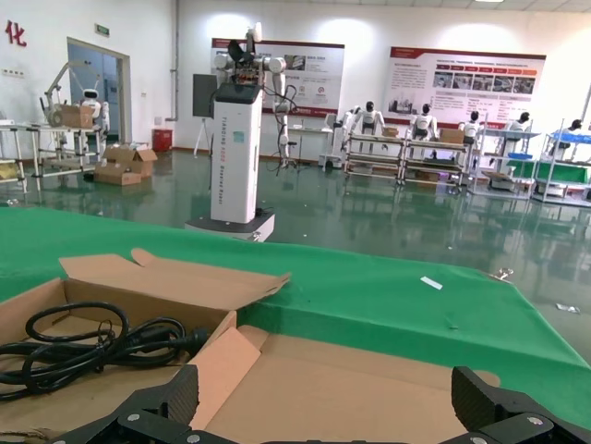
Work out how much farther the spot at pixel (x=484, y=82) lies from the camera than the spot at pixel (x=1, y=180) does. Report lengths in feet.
6.7 feet
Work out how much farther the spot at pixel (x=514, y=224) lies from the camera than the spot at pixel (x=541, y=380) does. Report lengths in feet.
12.2 feet
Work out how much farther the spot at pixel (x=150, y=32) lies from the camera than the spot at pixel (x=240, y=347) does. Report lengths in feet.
19.3 feet
